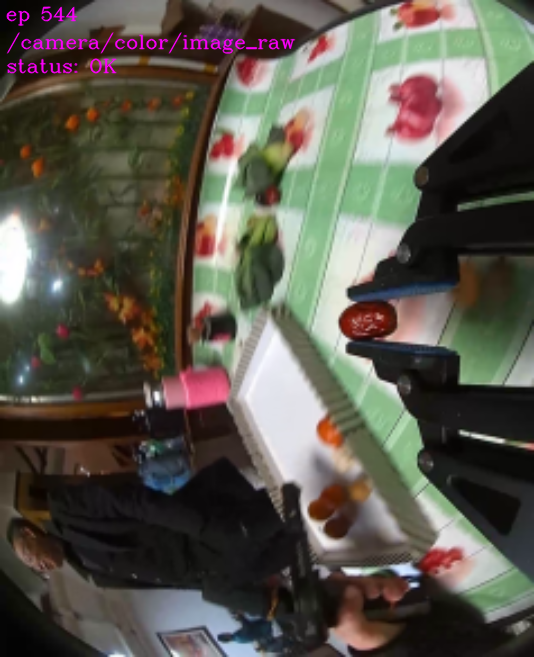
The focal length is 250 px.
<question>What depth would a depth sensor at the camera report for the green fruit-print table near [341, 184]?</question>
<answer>23.7 cm</answer>
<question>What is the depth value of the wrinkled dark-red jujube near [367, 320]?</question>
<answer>11.1 cm</answer>
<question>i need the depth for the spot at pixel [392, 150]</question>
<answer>17.9 cm</answer>
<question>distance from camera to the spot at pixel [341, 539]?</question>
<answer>25.0 cm</answer>
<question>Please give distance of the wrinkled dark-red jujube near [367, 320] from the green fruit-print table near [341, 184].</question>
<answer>19.5 cm</answer>
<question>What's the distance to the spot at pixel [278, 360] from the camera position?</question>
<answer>35.3 cm</answer>
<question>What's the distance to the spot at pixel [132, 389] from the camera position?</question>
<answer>123.4 cm</answer>
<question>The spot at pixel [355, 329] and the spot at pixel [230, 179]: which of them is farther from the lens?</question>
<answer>The spot at pixel [230, 179]</answer>
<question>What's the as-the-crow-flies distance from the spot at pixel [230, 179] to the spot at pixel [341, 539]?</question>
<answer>63.9 cm</answer>
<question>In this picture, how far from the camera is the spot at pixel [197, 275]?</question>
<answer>51.1 cm</answer>
